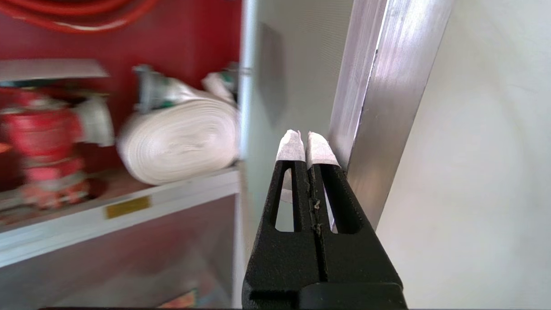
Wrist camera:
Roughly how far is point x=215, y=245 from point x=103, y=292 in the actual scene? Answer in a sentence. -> The 3D distance between point x=215, y=245 and point x=103, y=292 comes to 0.295 meters.
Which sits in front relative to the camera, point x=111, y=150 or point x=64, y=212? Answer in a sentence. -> Between point x=111, y=150 and point x=64, y=212, the one that comes first in depth is point x=64, y=212.
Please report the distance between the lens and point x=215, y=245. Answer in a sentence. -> The z-distance from the camera to point x=215, y=245 is 0.872 meters.
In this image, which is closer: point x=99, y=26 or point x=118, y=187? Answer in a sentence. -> Between point x=99, y=26 and point x=118, y=187, the one closer to the camera is point x=99, y=26.
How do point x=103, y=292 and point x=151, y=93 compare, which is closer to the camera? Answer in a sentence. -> Between point x=151, y=93 and point x=103, y=292, the nearer to the camera turns out to be point x=151, y=93.
